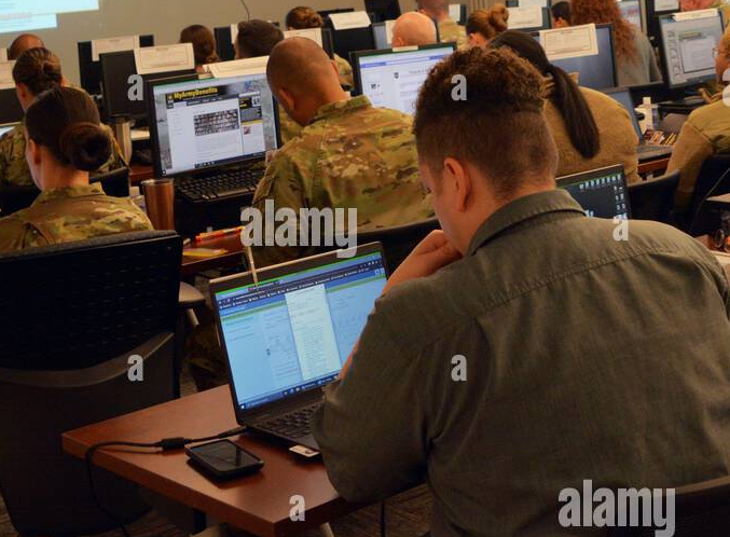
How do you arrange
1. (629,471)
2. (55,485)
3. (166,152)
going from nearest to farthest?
1. (629,471)
2. (55,485)
3. (166,152)

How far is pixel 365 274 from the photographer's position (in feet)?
7.65

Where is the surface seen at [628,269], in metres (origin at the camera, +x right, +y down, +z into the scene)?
(0.32, 0.00, 1.63)

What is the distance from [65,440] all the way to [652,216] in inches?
66.8

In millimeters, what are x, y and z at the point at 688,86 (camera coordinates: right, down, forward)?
(1624, -914, 6731)

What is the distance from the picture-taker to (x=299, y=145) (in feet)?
11.5

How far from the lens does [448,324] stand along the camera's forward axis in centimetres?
158

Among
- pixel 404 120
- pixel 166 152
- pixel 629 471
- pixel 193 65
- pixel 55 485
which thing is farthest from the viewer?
pixel 193 65

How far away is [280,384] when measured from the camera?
2.25m

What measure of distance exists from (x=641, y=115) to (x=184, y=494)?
158 inches

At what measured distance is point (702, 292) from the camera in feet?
5.56

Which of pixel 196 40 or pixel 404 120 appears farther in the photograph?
pixel 196 40

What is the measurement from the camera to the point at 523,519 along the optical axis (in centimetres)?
160

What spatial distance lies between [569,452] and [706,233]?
7.47 ft

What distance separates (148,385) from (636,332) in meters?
1.39

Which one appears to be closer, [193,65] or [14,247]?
[14,247]

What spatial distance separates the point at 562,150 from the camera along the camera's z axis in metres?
3.64

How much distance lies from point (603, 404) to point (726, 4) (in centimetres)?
793

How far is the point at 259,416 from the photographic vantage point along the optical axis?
2209mm

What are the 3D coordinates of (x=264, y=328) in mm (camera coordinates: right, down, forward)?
(-169, 101, 2218)

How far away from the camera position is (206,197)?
190 inches

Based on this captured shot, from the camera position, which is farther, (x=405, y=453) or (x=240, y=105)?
(x=240, y=105)

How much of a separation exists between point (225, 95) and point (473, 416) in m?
3.64
